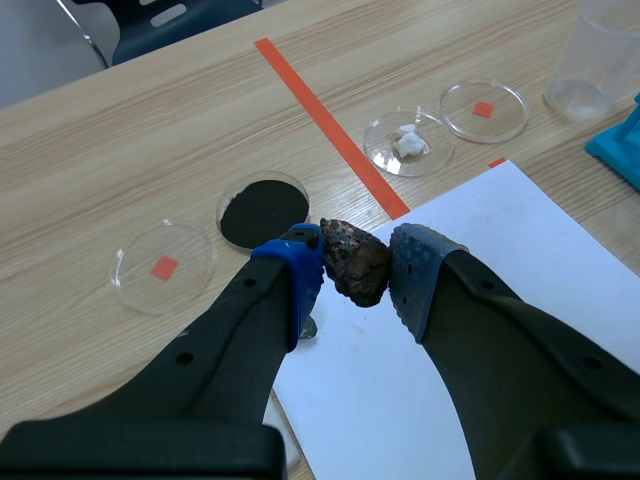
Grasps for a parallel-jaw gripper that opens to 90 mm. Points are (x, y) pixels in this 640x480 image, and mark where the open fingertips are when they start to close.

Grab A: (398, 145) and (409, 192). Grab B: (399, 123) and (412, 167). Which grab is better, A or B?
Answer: B

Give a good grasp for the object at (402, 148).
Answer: [[382, 146], [431, 141]]

